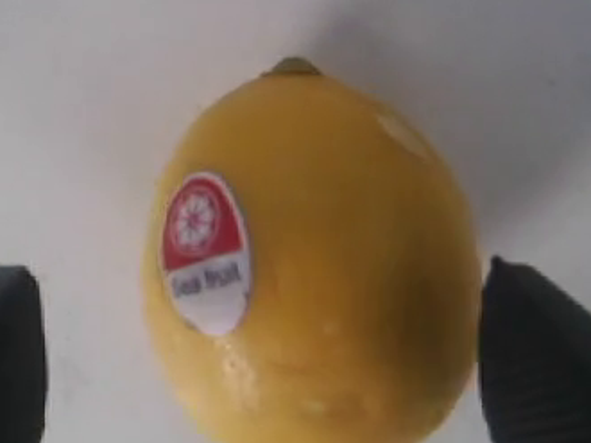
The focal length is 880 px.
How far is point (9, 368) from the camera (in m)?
0.102
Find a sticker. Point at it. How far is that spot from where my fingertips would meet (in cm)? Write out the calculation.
Where the fingertips would meet: at (263, 328), depth ≈ 12.0 cm
Sticker: at (205, 257), depth ≈ 12.7 cm
Ahead = object depth - fingertip depth = 12.7 - 12.0 = 0.7 cm
Right of the fingertips ≈ -0.8 cm
Down from the fingertips ≈ -0.8 cm
Total distance = √(ahead² + right² + down²) = √(0.7² + (-0.8)² + (-0.8)²) = 1.3 cm
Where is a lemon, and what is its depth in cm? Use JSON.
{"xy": [312, 271], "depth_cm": 12.2}
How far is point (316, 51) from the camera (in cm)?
17.8
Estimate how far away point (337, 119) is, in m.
0.136
